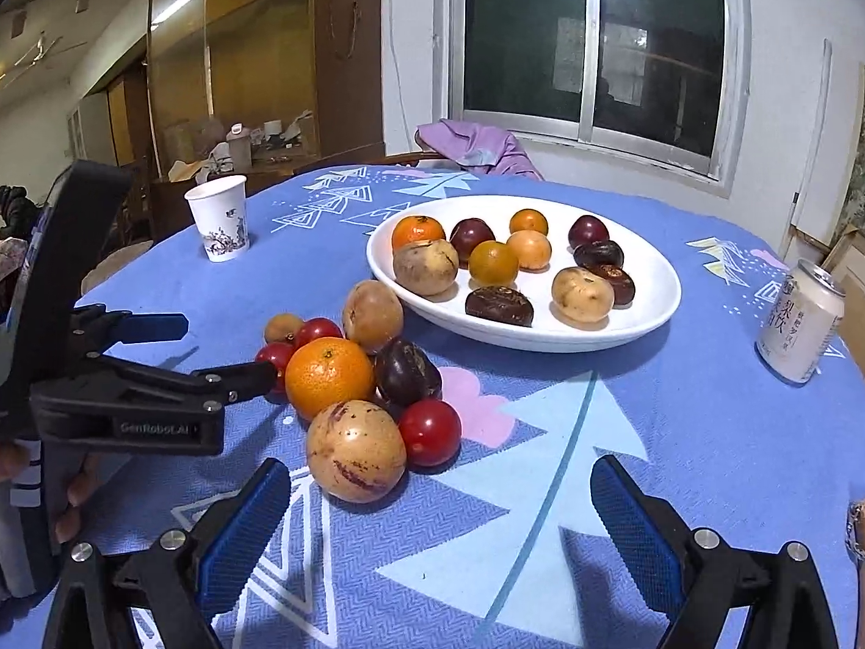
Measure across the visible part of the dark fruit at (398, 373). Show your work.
Actual size ≈ 3.0 cm
Edge pixels: (376, 381), (433, 363)
Size in pixels = √((433 − 376)² + (381 − 363)²) = 60 px
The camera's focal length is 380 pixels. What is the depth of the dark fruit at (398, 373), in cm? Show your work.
Distance from the camera = focal length × actual size / size in pixels = 380 × 3.0 / 60 = 19.0 cm
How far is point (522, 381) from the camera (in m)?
0.22
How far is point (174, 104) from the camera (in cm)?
118.7
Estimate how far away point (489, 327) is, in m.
0.20
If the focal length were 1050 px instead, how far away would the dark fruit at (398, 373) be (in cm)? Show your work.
Distance from the camera = focal length × actual size / size in pixels = 1050 × 3.0 / 60 = 52.5 cm
